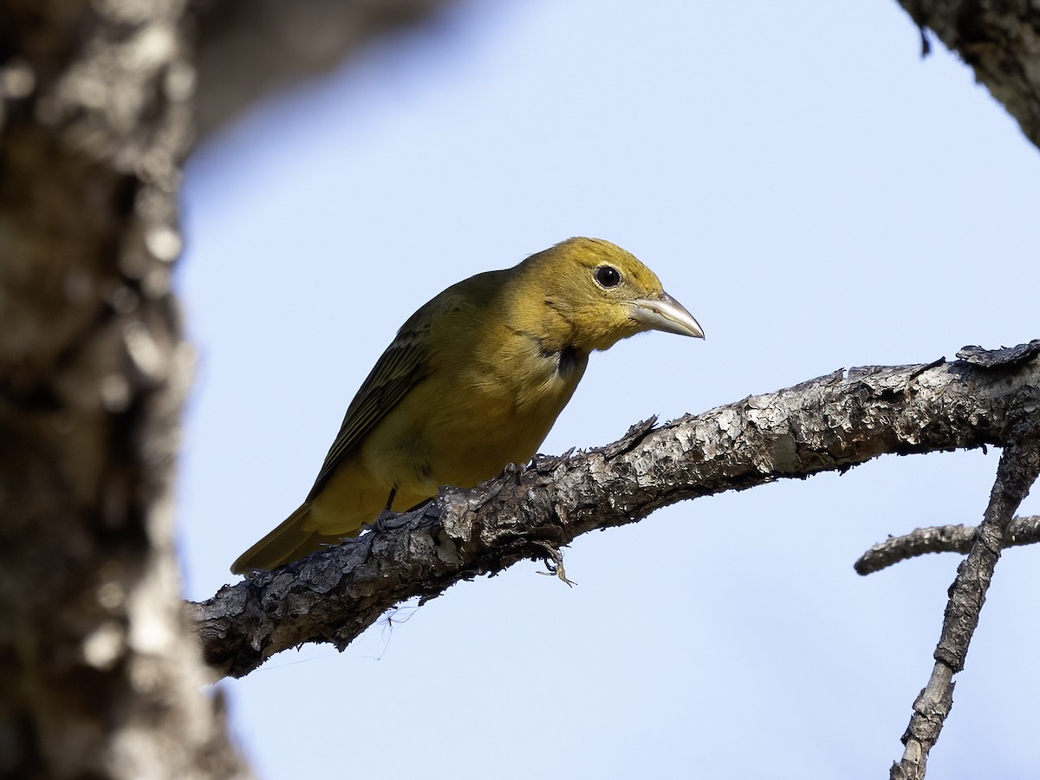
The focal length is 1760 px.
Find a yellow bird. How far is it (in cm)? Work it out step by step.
Location: (472, 388)
Opposite edges: (235, 571), (634, 259)
Apparent size = sqrt((634 - 235)**2 + (571 - 259)**2) = 507 px
Actual size ~ 14.8 cm
Depth = focal length * actual size / apparent size = 1760 * 14.8 / 507 = 51.4 cm
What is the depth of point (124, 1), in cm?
25.0
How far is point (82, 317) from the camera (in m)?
0.255
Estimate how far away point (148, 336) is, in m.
0.257
